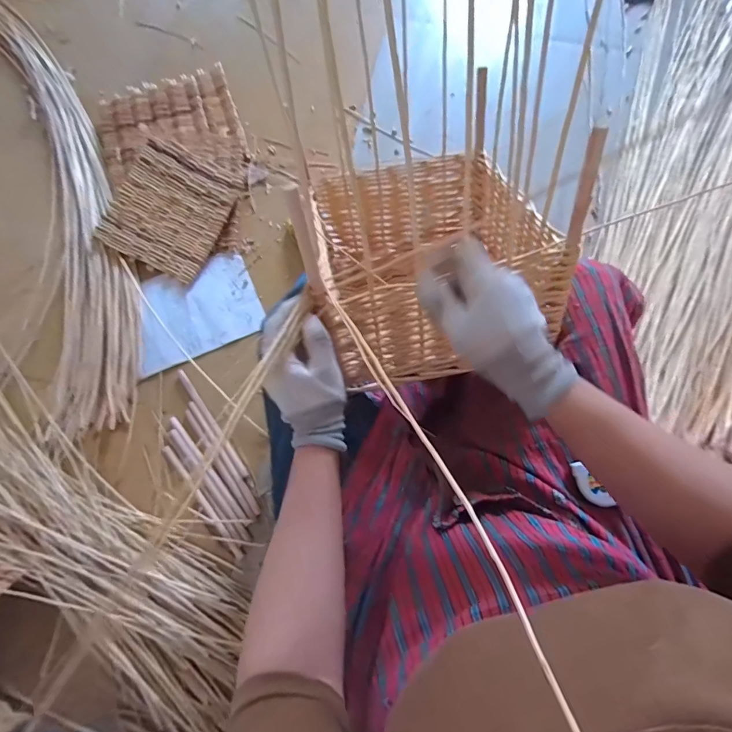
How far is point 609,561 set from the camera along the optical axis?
39.8 cm

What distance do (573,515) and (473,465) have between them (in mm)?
129

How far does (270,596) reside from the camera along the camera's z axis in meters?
0.35

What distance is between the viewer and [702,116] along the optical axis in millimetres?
1016

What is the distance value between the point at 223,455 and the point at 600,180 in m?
1.05

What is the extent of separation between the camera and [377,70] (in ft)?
3.66

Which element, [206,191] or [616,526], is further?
[206,191]

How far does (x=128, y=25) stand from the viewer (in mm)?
1142

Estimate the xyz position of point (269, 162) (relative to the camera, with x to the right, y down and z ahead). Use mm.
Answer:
(-240, -503, 1046)

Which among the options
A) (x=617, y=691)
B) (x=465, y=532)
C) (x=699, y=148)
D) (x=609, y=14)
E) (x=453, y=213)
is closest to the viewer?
(x=617, y=691)

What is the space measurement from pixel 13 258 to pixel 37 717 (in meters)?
0.93

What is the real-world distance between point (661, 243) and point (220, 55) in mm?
1172

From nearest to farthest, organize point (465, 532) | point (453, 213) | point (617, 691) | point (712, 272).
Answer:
point (617, 691) < point (465, 532) < point (453, 213) < point (712, 272)

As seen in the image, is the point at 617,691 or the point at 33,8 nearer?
the point at 617,691

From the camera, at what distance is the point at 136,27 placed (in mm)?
1136

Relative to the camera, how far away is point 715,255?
0.88 metres

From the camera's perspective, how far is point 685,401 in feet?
2.59

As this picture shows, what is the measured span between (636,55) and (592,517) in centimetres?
121.0

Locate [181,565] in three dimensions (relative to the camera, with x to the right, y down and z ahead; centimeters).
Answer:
(-34.2, 37.0, 78.4)

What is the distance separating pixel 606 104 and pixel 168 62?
1110 mm

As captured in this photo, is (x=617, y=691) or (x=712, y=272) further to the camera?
(x=712, y=272)

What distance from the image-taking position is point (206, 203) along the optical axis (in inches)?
38.16

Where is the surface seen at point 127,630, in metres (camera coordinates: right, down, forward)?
(-0.410, 0.455, 0.726)
